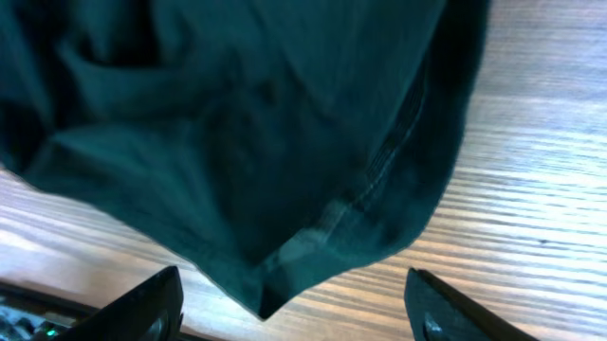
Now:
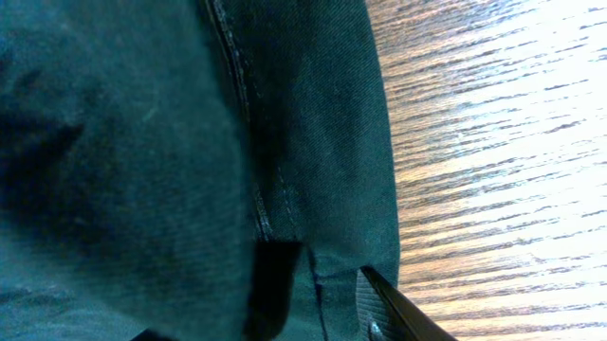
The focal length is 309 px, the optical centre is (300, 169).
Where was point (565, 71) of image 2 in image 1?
out of view
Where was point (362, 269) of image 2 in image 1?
on the gripper
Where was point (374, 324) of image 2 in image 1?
on the gripper
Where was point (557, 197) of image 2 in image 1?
out of view
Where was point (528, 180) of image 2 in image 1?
out of view
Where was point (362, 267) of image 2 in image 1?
on the gripper
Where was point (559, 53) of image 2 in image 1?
out of view
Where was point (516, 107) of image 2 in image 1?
out of view
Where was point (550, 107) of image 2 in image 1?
out of view
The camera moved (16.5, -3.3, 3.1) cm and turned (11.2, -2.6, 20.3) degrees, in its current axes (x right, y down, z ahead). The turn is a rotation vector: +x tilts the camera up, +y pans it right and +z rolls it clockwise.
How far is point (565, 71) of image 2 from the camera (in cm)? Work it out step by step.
Same point in image 1: out of view, so can't triangulate
Depth by eye ≈ 6.4 cm
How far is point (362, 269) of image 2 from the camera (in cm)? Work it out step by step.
Same point in image 1: it moves with the camera, so can't triangulate
Depth by eye ≈ 8.9 cm
